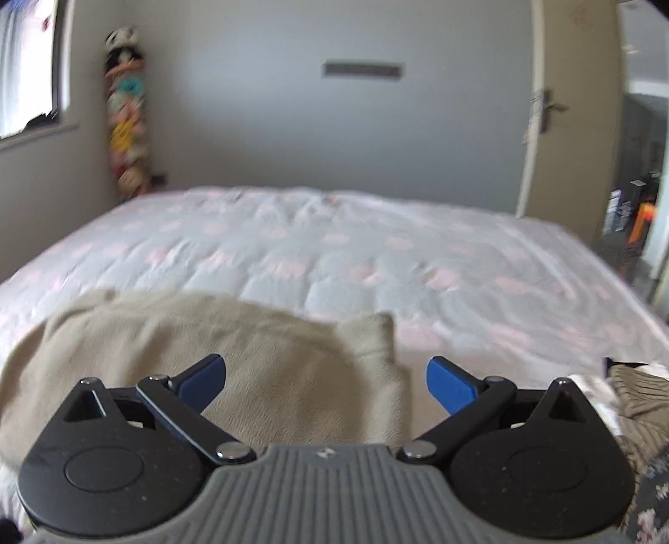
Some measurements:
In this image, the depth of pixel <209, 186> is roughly 1.891 m.
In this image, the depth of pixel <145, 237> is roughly 0.732 m.
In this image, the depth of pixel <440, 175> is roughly 1.690 m.
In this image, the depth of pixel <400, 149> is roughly 1.665 m.
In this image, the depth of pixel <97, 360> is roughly 0.272 m.
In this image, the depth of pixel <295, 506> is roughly 0.040 m.
